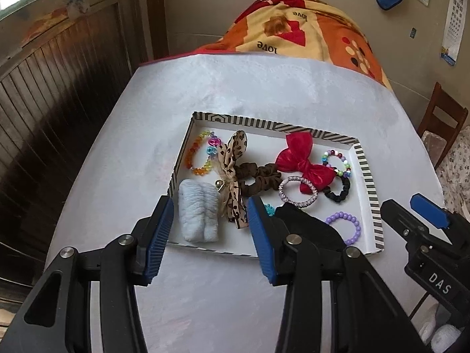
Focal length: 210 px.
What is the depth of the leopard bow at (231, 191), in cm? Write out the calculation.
True size ≈ 12.1 cm
Endpoints: (231, 137), (232, 221)
Size in pixels = √((232 − 231)² + (221 − 137)²) = 84 px
Distance from the camera = focal length × true size / size in pixels = 210 × 12.1 / 84 = 30.2 cm
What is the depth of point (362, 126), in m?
0.381
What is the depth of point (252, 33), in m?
0.478
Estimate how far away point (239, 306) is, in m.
0.193
